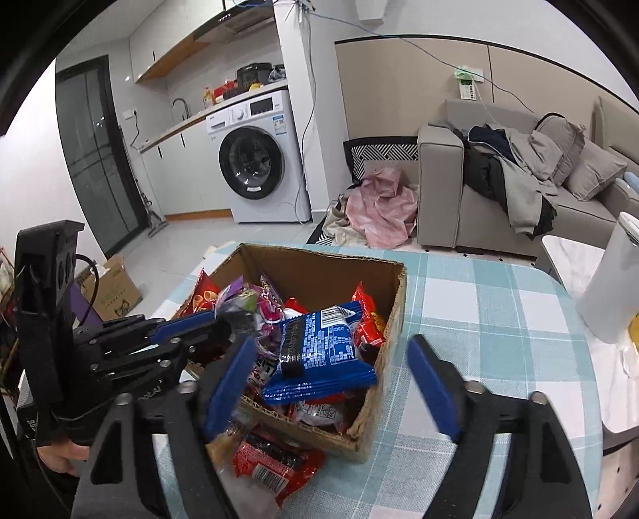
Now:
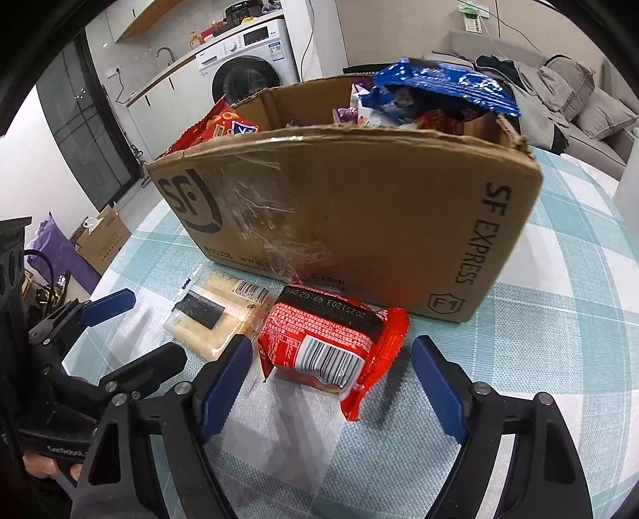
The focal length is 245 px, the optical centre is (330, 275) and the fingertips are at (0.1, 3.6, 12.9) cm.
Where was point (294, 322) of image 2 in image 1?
[251, 455]
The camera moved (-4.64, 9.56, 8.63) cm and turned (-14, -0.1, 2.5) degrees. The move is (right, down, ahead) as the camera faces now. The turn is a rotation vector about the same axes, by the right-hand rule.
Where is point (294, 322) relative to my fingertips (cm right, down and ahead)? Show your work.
Same point in image 1: (251, 455)
Lens distortion: too large to triangulate
Depth ≈ 11.4 cm
Right of the camera = (x - centre x) * depth / focal length = (294 - 330) * 11.4 / 245 = -1.7 cm
Down from the camera = (y - centre y) * depth / focal length = (322 - 275) * 11.4 / 245 = 2.2 cm
Offset = (right, down, depth) - fingertips = (-1.7, 2.2, 11.4) - (0.1, 3.6, 12.9) = (-1.8, -1.4, -1.5) cm
Between the fingers? maybe
